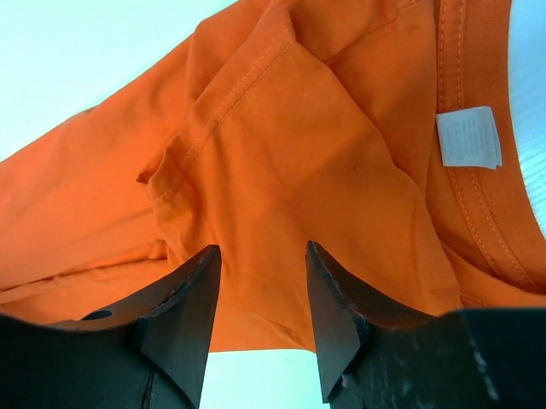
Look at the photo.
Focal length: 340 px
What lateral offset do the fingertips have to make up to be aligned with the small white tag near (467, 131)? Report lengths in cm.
8.9 centimetres to the right

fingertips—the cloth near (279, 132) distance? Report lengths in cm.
6.8 centimetres

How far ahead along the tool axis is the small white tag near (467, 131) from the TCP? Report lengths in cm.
3.7 centimetres

